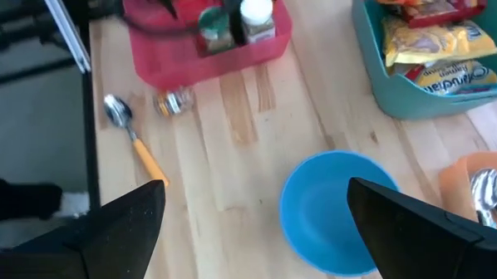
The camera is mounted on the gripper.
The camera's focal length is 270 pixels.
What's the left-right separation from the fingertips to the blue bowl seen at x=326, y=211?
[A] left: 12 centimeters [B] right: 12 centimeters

B

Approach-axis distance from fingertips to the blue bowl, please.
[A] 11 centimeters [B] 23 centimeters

B

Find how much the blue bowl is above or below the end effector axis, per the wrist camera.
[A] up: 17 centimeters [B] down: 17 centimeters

B

